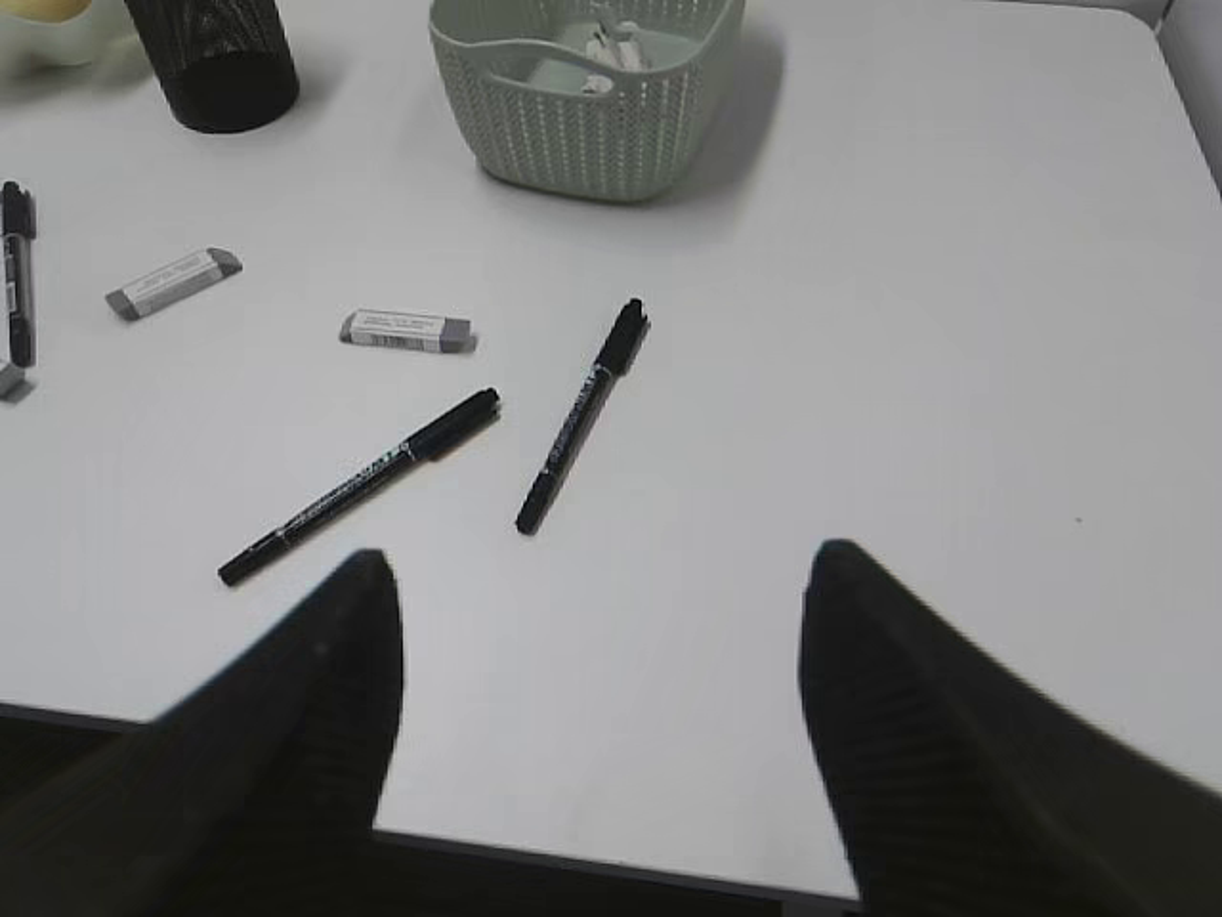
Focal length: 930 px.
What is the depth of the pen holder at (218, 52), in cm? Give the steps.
True size ≈ 7.3 cm
Opposite edges: (158, 74), (282, 36)
Size in pixels = √((282 − 158)² + (74 − 36)²) = 130 px
Distance = focal length × true size / size in pixels = 930 × 7.3 / 130 = 52.2 cm
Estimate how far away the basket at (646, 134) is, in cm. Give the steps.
True size ≈ 14.4 cm
Opposite edges: (449, 101), (720, 101)
Size in pixels = 720 − 449 = 271 px
Distance = focal length × true size / size in pixels = 930 × 14.4 / 271 = 49.4 cm
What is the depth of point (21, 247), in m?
0.492
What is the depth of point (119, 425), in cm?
42.9
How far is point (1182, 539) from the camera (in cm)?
38.7
